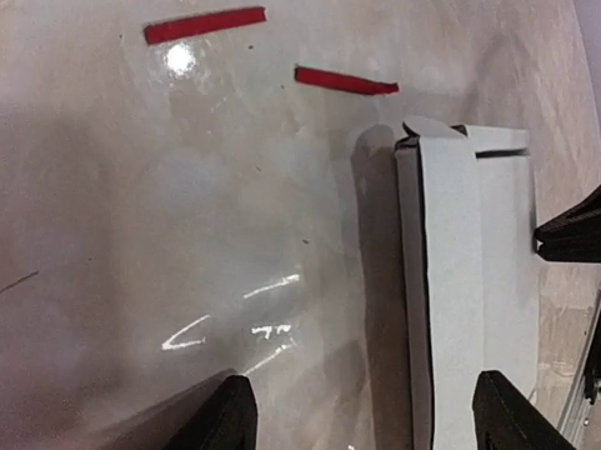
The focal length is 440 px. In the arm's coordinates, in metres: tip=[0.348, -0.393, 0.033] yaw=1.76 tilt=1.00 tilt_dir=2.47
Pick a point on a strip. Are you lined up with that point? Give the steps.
Strip: pixel (215, 21)
Spot straight below the gripper: (293, 373)
Gap right in the picture ≈ -0.027 m
Gap up in the picture ≈ 0.089 m
Picture right, in the arm's axes = (cos(yaw), sin(yaw)) = (cos(1.76), sin(1.76)) = (-0.188, 0.982)
Picture up, in the arm's axes = (-sin(yaw), cos(yaw)) = (-0.982, -0.188)
Move = gap right * picture right + gap up * picture up = -0.027 * (-0.188, 0.982) + 0.089 * (-0.982, -0.188) = (-0.082, -0.043) m
Target = tip + move = (0.348, -0.393) + (-0.082, -0.043) = (0.266, -0.436) m
Distance to move = sqrt((-0.082)^2 + (-0.043)^2) = 0.093 m
Lined up (within 0.02 m)? 0.093 >= 0.02, so no
